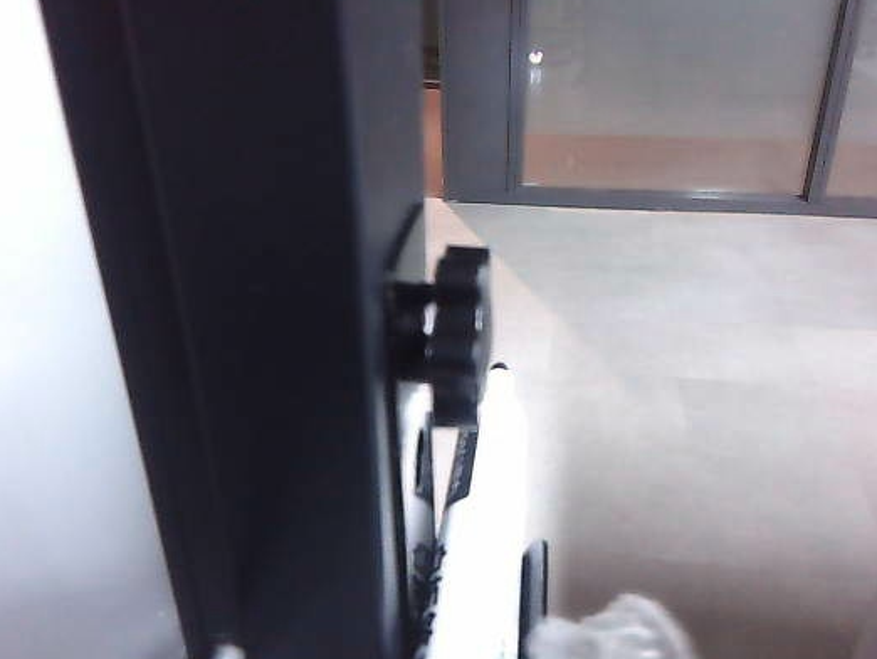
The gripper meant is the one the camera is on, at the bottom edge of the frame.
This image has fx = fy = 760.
Q: Is the marker pen at column 476, row 537 on the left or right of the gripper as seen in the photo? Tell me briefly.
A: Right.
Q: For the fingers to point straight at the black knob at column 454, row 328, how much horizontal and vertical travel is needed? Tell me briefly.
A: That's 0.8 centimeters right and 3.7 centimeters up.
Q: What's the forward offset of the marker pen at column 476, row 537 from the fingertips along the tool axis? Tell me briefly.
A: 2.9 centimeters.
